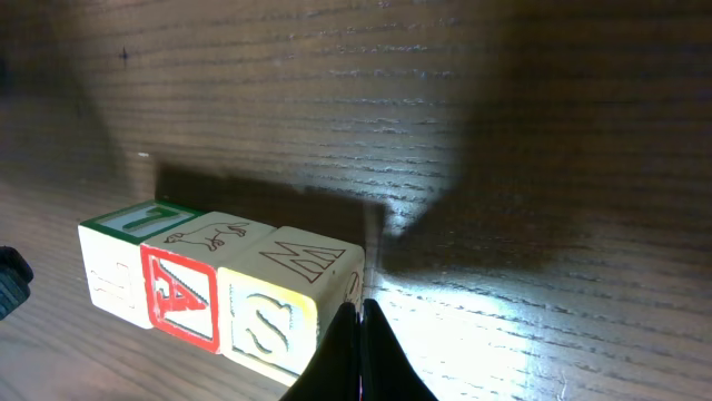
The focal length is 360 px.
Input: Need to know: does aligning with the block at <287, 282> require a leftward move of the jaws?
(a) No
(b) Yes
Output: (b) Yes
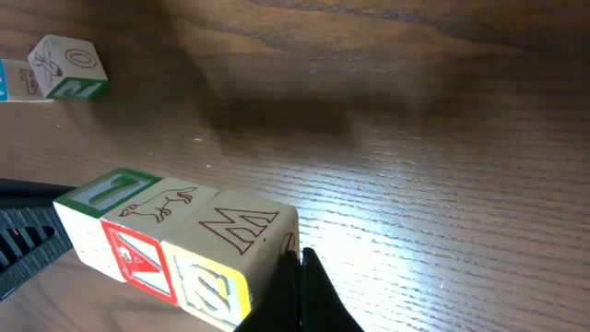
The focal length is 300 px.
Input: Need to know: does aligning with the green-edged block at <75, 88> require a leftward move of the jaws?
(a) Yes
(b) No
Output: (a) Yes
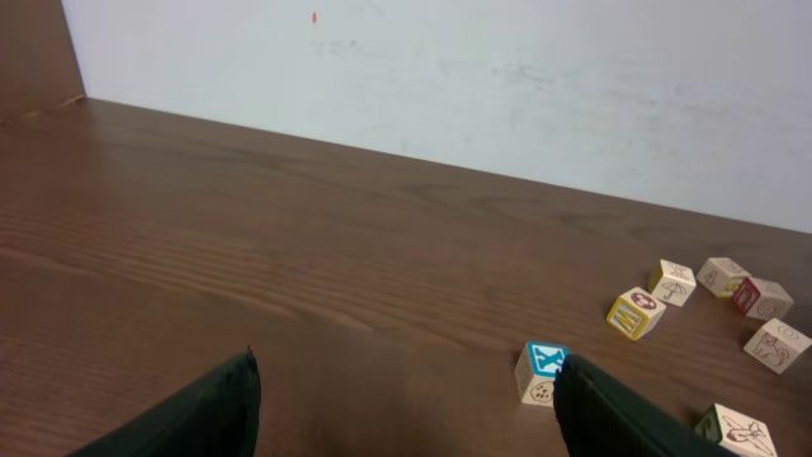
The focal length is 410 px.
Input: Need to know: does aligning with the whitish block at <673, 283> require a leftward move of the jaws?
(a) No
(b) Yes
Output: (a) No
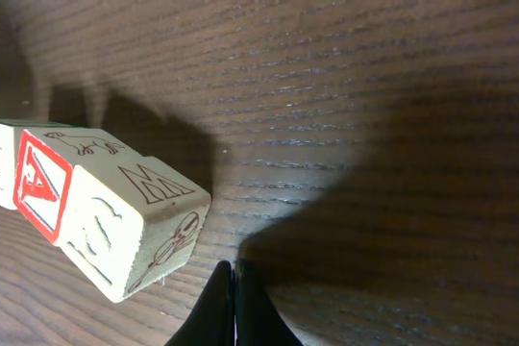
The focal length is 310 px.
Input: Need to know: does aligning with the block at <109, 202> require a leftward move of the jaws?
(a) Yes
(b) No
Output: (a) Yes
